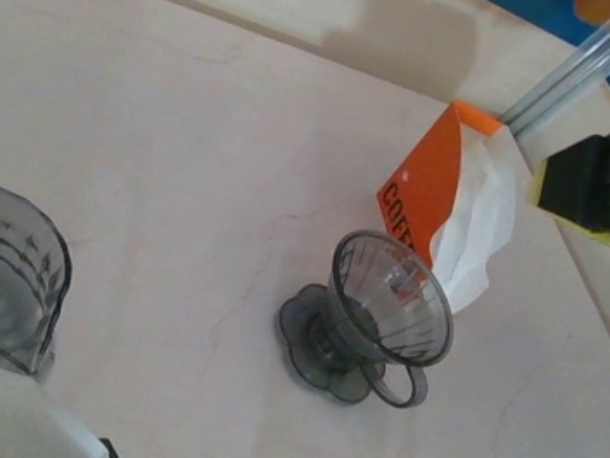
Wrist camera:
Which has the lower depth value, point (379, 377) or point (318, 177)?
point (379, 377)
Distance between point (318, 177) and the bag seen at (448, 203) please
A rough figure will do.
12 centimetres
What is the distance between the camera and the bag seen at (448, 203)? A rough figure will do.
57 centimetres
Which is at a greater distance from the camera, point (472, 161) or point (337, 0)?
point (337, 0)
